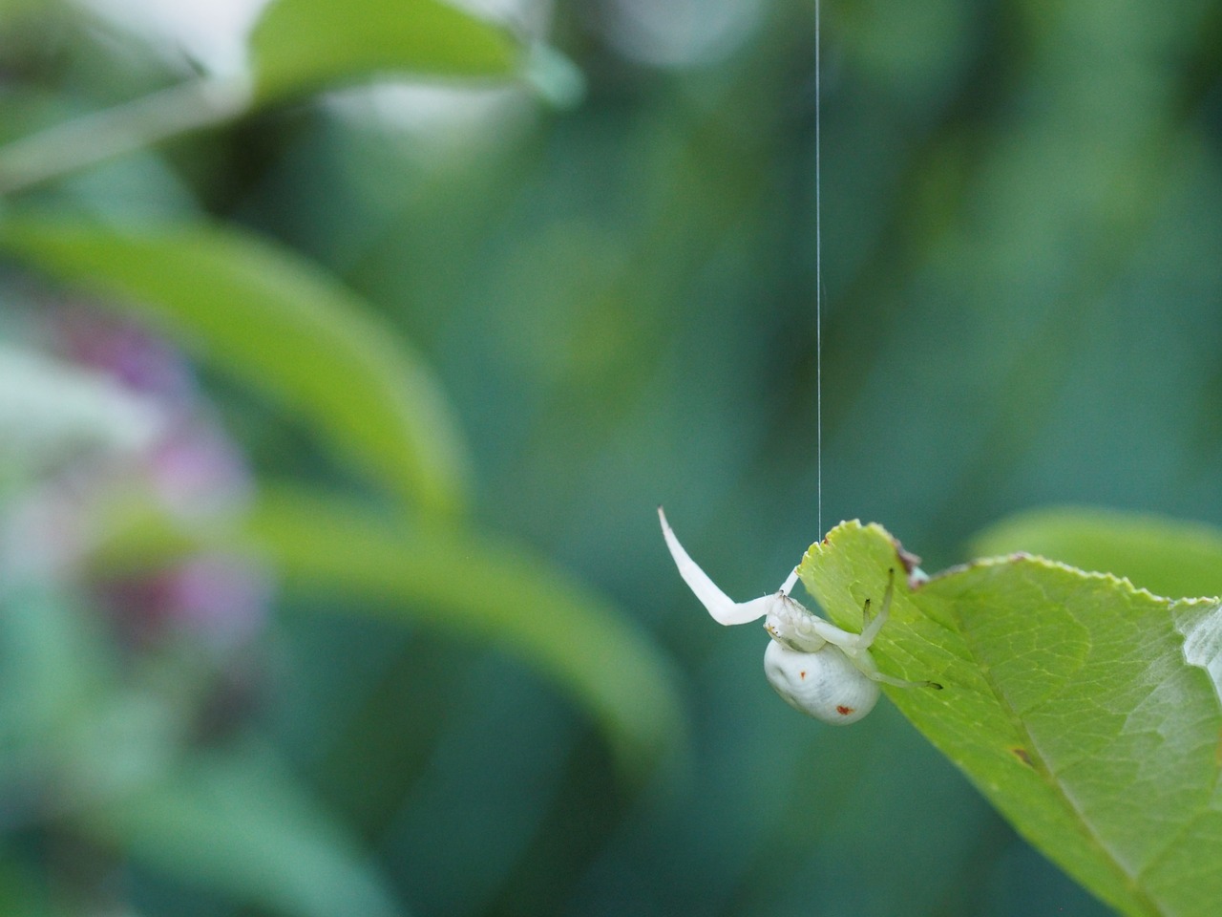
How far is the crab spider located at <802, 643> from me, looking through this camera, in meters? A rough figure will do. 0.10 m
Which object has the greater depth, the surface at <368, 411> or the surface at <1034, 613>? The surface at <368, 411>
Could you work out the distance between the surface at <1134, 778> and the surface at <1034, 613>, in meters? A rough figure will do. 0.01 m
